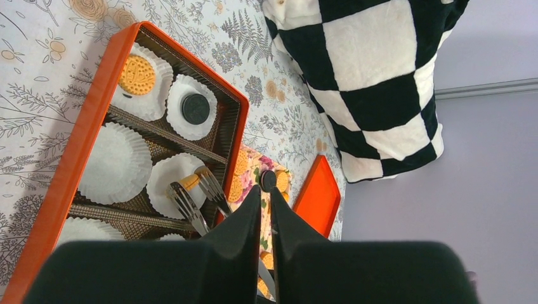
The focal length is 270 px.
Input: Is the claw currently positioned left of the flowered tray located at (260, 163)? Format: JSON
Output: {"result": false}
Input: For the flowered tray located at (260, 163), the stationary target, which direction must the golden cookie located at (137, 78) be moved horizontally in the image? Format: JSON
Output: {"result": "right"}
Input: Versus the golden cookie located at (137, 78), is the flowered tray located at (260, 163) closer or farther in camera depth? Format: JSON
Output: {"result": "farther"}
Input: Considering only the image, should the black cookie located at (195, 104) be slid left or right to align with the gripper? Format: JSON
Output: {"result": "right"}
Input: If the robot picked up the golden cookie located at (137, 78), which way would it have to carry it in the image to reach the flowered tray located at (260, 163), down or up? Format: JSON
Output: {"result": "down"}
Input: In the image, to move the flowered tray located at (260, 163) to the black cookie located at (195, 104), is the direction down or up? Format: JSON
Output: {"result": "up"}
